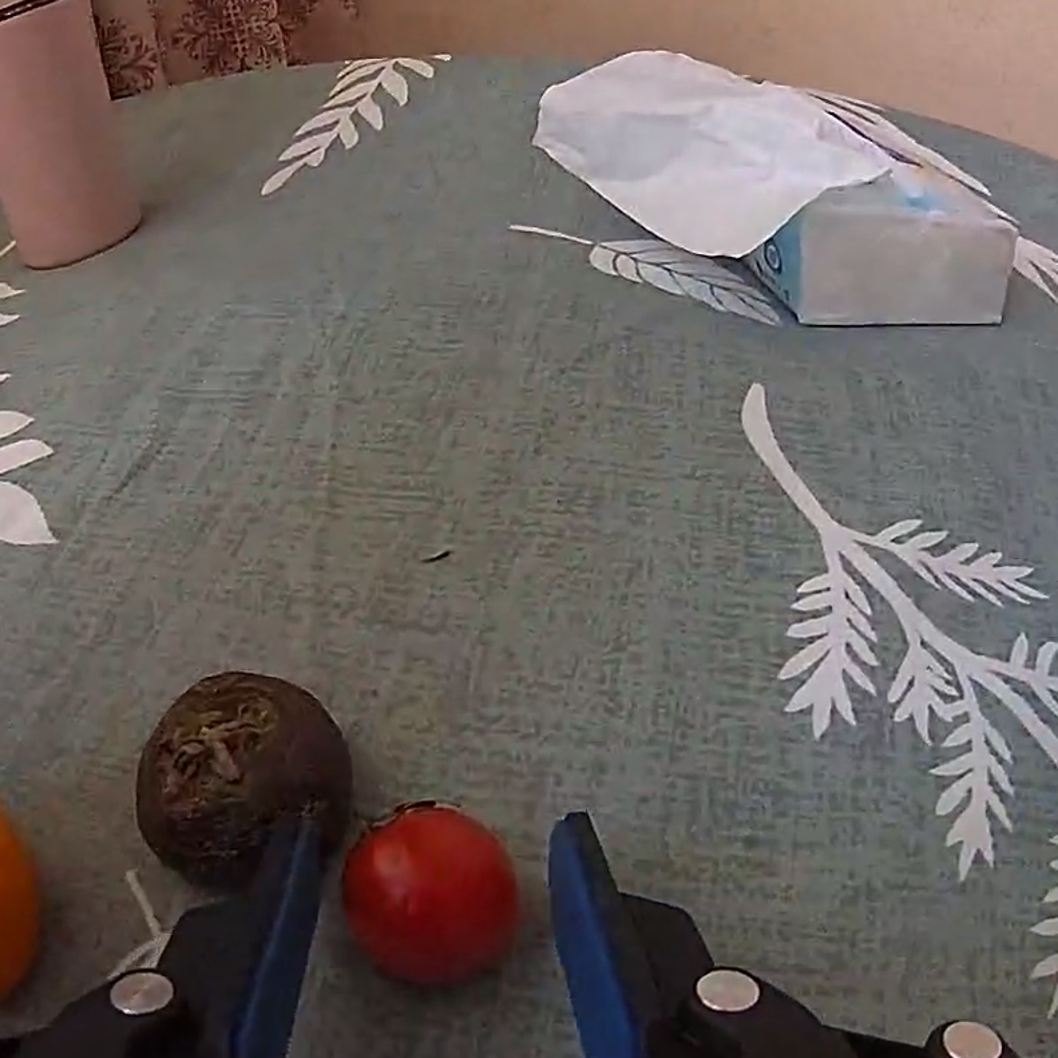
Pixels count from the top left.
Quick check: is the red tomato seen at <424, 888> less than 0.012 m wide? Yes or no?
No.
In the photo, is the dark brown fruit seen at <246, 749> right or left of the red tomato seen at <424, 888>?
Left.
